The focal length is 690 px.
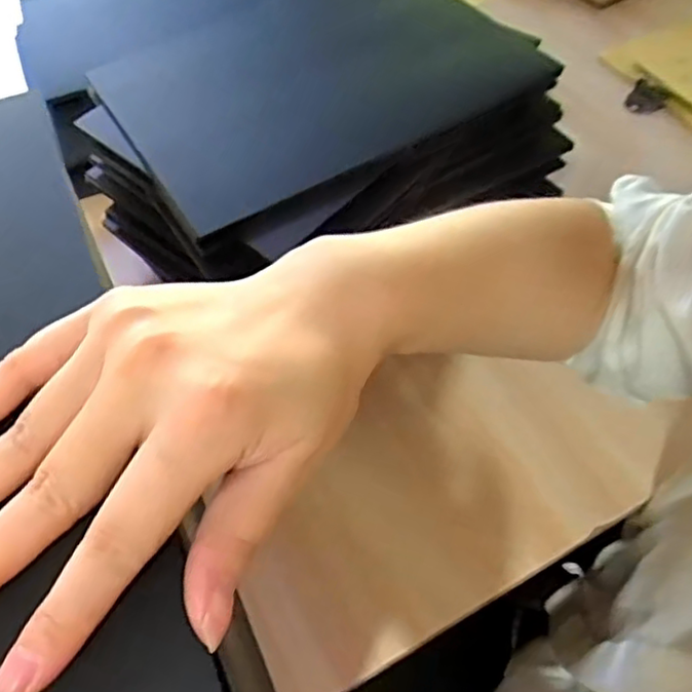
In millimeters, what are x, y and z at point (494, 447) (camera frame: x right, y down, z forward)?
(105, 72, 492)

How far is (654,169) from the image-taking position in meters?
0.671

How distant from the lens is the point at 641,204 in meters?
0.369

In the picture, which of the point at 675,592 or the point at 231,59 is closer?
the point at 675,592

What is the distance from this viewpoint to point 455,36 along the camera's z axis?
0.526m

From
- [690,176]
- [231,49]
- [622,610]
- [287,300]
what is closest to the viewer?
[287,300]

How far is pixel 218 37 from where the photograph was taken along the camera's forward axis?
0.575 m

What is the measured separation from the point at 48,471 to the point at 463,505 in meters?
0.340

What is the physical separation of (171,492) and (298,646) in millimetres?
278

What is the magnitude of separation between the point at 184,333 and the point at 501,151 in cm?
37.2

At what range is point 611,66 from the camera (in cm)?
74.0

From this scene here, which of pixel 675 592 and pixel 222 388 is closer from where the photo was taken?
pixel 222 388

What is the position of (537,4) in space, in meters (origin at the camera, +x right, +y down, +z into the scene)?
(0.225, -0.401, 0.821)

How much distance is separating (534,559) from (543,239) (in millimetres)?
229

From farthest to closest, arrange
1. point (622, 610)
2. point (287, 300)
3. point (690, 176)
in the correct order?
point (690, 176) > point (622, 610) > point (287, 300)

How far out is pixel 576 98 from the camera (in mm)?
723

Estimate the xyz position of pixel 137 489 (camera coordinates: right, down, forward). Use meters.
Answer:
(-0.055, 0.037, 0.178)

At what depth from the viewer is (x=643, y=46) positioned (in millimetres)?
737

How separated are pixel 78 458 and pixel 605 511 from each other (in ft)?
1.268

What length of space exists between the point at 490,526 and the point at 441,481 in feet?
0.143

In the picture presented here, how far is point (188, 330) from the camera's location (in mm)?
201

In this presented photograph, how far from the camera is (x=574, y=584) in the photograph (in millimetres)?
597
